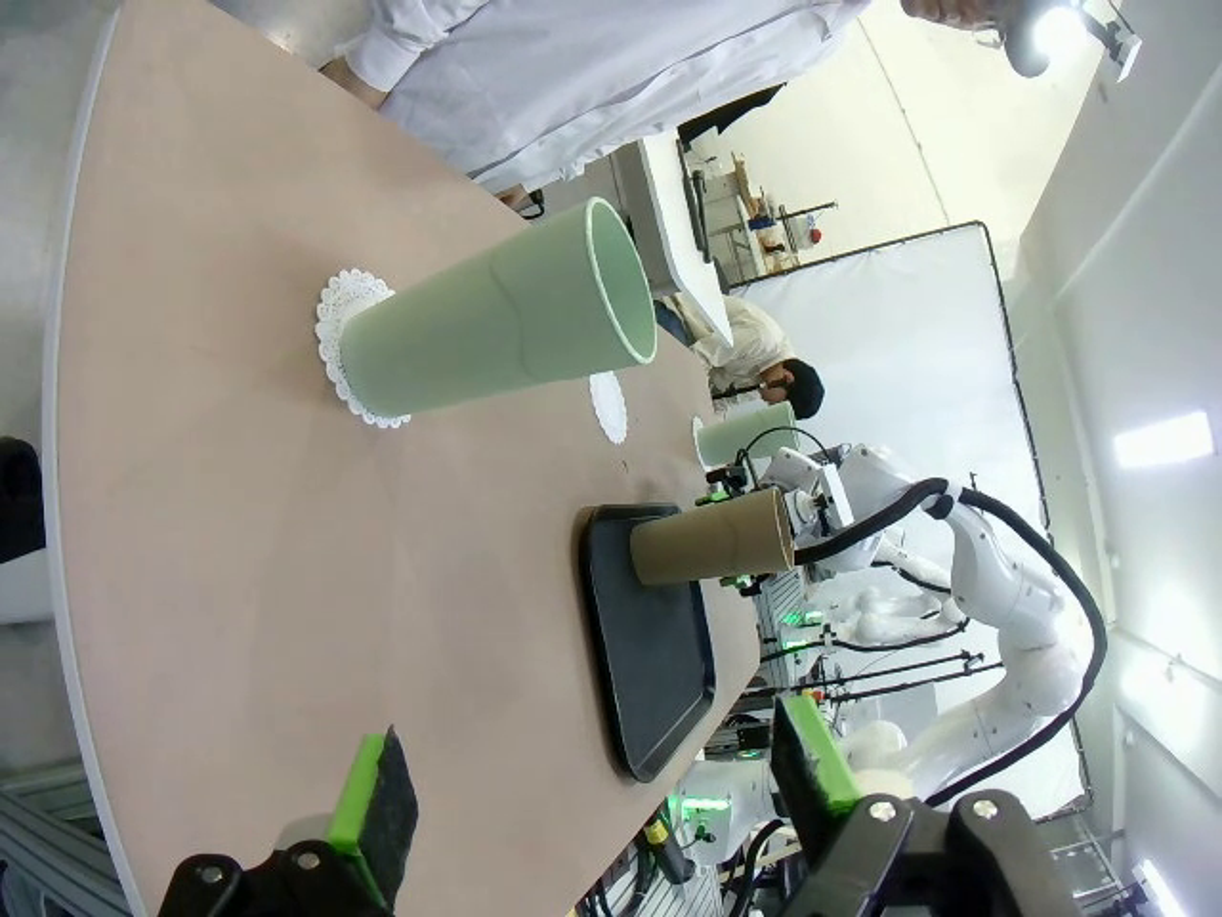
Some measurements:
**Question:** If I tell someone to run a cable straight from the camera to one object, which needs more cable, the mint cup seen at (554, 304) or the tan cup seen at (736, 535)?
A. the mint cup
B. the tan cup
**Answer:** B. the tan cup

**Question:** Does the tan cup seen at (736, 535) miss out on being the more distant of it and the mint cup seen at (554, 304) from the lens?
A. yes
B. no
**Answer:** B. no

